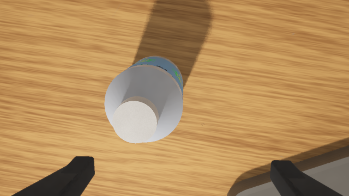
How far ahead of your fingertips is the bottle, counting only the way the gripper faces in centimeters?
6.7 centimetres

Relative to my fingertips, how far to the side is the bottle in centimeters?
2.5 centimetres left

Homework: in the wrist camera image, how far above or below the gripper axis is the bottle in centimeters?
1.7 centimetres up

